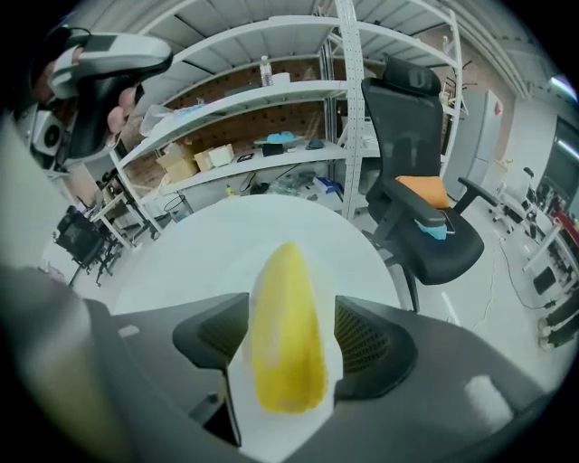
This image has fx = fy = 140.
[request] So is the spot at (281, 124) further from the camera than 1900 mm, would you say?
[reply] no
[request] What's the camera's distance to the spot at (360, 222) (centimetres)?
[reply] Around 109.8 cm.
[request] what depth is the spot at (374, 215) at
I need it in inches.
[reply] Depth: 23.3 in.
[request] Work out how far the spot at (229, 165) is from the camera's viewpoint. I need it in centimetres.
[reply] 87.3 cm or so.
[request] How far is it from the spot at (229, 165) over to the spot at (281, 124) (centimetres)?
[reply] approx 71.0 cm
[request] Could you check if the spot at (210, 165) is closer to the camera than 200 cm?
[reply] yes
